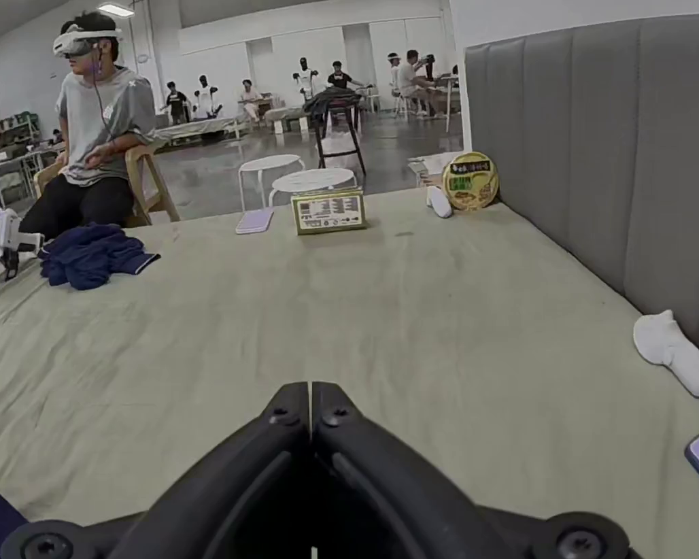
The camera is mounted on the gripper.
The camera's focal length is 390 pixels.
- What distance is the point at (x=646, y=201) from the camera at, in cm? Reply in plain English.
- Measured from the camera, the point at (x=646, y=201) is 39.5 centimeters away.
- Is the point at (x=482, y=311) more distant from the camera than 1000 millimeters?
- no
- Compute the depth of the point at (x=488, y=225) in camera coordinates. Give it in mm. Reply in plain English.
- Relative to the camera, the point at (x=488, y=225) sits at a depth of 773 millimeters.
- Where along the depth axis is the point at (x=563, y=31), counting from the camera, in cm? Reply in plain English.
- Measured from the camera, the point at (x=563, y=31) is 47.5 centimeters away.
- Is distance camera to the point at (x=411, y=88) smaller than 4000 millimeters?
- no
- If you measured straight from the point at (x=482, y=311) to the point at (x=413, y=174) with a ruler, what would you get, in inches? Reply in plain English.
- The actual distance between the point at (x=482, y=311) and the point at (x=413, y=174) is close to 112.5 inches.
